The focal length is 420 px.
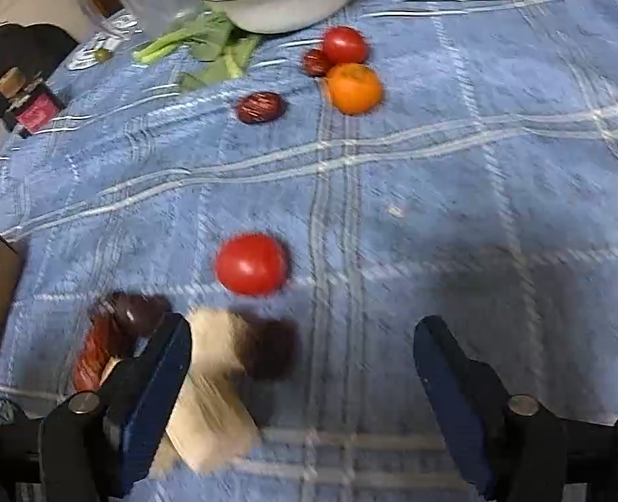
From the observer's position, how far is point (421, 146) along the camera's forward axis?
20.6 centimetres

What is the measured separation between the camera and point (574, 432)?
0.07 m

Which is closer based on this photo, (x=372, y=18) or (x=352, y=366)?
(x=352, y=366)

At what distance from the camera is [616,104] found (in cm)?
17.0

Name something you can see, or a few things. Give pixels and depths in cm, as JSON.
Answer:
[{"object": "tomato", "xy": [251, 264], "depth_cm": 17.8}]

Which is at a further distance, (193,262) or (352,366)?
(193,262)

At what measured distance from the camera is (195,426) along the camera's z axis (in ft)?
0.45

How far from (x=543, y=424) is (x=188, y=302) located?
0.17 meters

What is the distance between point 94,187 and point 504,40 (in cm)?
32.3

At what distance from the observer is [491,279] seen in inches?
6.21

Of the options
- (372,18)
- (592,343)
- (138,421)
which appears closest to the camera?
(138,421)

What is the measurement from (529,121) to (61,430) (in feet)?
0.75

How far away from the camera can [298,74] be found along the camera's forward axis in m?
0.27

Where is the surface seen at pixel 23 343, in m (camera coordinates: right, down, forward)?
(-0.200, 0.070, 0.238)

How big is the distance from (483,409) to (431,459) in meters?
0.07

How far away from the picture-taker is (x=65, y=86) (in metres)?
0.47

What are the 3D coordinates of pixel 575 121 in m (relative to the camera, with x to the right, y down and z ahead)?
(0.141, -0.064, 0.177)

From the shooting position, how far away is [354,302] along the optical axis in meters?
0.18
